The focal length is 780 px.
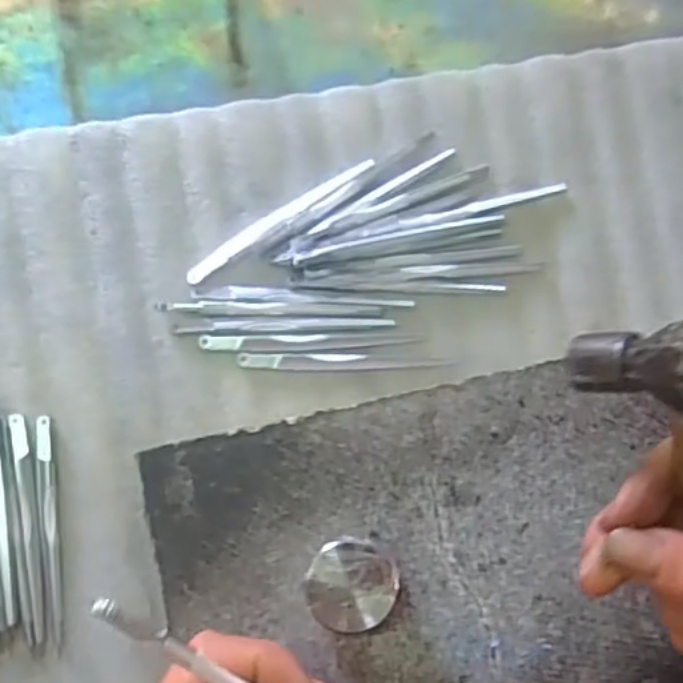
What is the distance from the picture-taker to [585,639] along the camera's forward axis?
0.295 meters

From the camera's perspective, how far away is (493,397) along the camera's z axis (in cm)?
31.4

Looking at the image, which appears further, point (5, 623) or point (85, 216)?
point (85, 216)

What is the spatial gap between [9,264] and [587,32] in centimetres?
30.3

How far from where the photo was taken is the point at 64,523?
34.9 centimetres

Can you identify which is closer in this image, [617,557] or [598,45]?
[617,557]

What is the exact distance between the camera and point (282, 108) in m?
0.396

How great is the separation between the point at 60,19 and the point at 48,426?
195 mm

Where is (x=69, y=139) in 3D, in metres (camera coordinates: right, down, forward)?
(-0.127, -0.091, 0.389)

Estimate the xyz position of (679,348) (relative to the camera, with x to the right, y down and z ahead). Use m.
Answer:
(0.093, 0.003, 0.214)

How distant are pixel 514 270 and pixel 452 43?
0.388ft

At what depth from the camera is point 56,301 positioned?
0.370 metres

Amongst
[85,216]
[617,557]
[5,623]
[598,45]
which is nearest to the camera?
[617,557]

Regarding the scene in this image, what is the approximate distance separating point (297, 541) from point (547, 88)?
255 mm

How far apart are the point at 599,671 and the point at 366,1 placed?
33.4 centimetres

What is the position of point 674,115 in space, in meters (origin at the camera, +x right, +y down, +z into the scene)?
(0.166, -0.109, 0.408)

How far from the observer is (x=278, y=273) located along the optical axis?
0.373 meters

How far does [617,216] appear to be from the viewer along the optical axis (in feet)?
1.291

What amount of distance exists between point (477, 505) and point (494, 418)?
36mm

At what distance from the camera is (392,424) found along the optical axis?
0.310 meters

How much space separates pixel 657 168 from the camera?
15.78 inches

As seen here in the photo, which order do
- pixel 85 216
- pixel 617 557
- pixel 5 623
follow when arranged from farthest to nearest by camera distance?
pixel 85 216
pixel 5 623
pixel 617 557

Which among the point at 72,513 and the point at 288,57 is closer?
the point at 72,513
